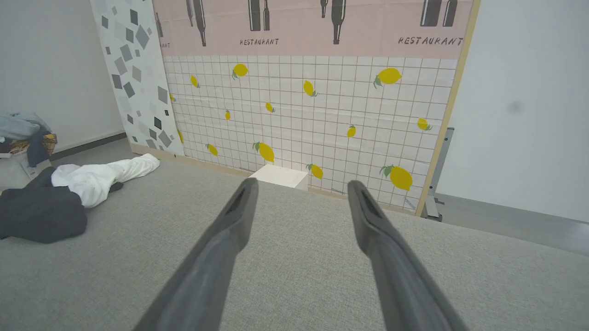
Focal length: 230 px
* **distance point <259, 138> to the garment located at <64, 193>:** 77.7 centimeters.
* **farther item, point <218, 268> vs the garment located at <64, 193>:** The garment located at <64, 193>.
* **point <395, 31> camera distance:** 70.1 centimeters.
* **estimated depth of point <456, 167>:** 95.6 centimeters.
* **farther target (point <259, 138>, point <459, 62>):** Point <259, 138>.
